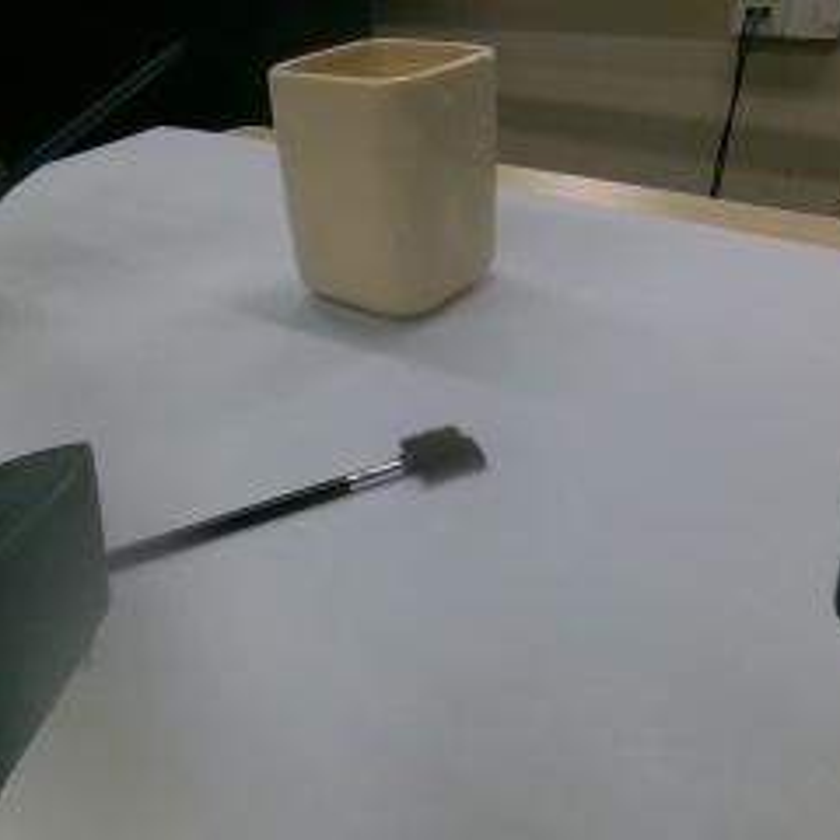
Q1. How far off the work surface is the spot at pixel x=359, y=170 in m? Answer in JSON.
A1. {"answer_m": 0.074}

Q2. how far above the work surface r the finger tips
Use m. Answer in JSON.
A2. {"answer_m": 0.103}

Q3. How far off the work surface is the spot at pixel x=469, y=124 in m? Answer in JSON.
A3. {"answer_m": 0.085}

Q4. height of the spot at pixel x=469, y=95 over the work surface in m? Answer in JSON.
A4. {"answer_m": 0.097}

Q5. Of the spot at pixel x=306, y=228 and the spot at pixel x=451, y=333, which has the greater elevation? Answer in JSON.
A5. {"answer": "spot at pixel x=306, y=228"}

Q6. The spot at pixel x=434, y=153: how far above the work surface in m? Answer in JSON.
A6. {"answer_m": 0.078}

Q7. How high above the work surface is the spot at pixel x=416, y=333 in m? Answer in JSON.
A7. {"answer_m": 0.000}

